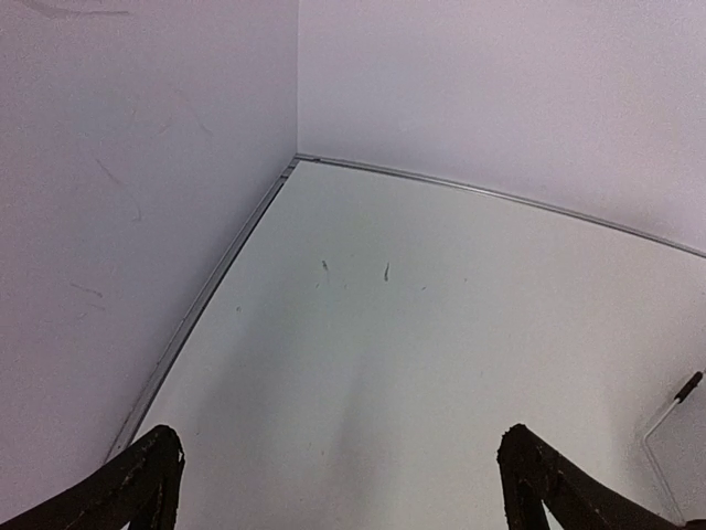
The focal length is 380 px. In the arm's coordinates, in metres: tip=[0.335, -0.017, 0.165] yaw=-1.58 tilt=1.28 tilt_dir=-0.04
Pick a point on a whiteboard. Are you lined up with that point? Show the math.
Whiteboard: at (395, 319)
Going straight down, the gripper lands at: (322, 524)
Error right in the picture ~ 0.060 m
Error up in the picture ~ 0.177 m
Picture right, in the arm's axes = (cos(yaw), sin(yaw)) = (cos(-1.58), sin(-1.58)) = (-0.009, -1.000)
Picture up, in the arm's axes = (-sin(yaw), cos(yaw)) = (1.000, -0.009)
Move = error right * picture right + error up * picture up = 0.060 * (-0.009, -1.000) + 0.177 * (1.000, -0.009) = (0.176, -0.062) m
New position = tip + move = (0.335, -0.017) + (0.176, -0.062) = (0.511, -0.079) m
Distance to move = sqrt(0.176**2 + (-0.062)**2) = 0.187 m
Lined up (within 0.02 m)? 0.187 >= 0.02, so no
